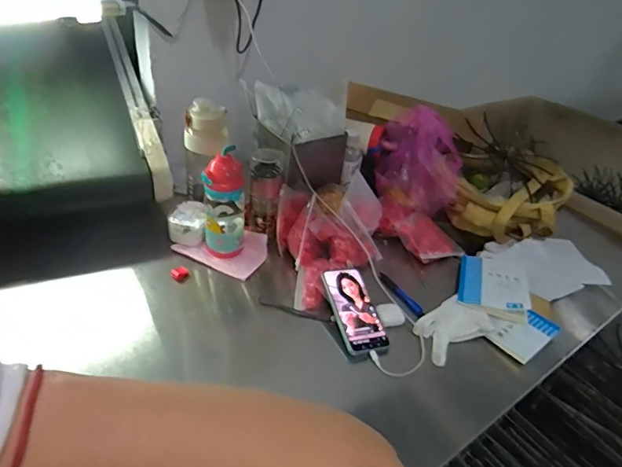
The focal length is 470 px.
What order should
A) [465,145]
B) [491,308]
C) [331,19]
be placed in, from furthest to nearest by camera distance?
[331,19]
[465,145]
[491,308]

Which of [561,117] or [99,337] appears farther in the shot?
[561,117]

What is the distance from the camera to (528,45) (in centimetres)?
171.1

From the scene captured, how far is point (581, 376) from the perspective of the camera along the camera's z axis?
1.158 m

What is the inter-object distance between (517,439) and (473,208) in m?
0.615

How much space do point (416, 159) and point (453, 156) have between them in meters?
0.079

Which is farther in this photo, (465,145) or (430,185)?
(465,145)

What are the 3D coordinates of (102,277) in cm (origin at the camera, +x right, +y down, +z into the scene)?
(-38.9, 8.1, 87.4)

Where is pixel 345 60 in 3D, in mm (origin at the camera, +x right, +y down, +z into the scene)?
(132, -651, 1771)

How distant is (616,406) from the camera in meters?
1.064

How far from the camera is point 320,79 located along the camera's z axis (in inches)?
70.85

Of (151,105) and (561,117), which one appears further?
(561,117)

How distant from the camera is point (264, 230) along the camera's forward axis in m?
0.954

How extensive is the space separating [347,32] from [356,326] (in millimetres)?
1299

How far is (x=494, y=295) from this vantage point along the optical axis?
2.856 feet

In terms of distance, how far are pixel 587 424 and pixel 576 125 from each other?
1106 mm

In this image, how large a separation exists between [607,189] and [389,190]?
1.006 meters

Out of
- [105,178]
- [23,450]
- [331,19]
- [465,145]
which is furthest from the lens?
[331,19]

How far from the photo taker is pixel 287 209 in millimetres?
920

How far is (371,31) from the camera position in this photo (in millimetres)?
1724

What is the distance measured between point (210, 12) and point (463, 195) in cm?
68.7

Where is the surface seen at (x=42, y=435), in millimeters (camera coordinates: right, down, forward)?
(-142, 107, 248)

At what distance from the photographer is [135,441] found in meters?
0.270
